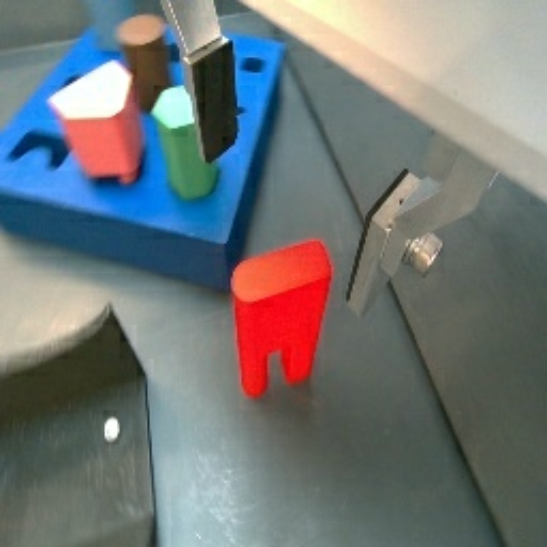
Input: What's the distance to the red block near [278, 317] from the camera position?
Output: It's about 18.2cm away.
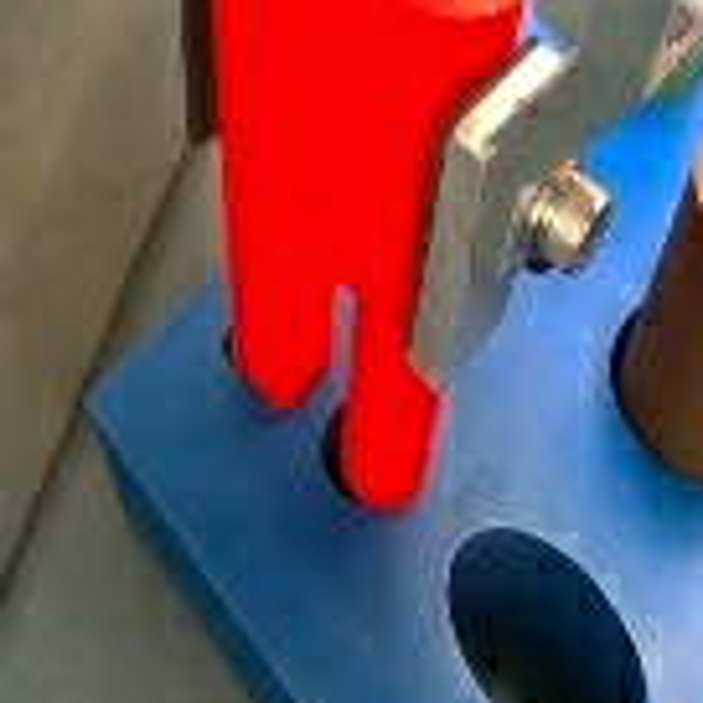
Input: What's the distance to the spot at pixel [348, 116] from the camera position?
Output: It's about 12.8cm away.
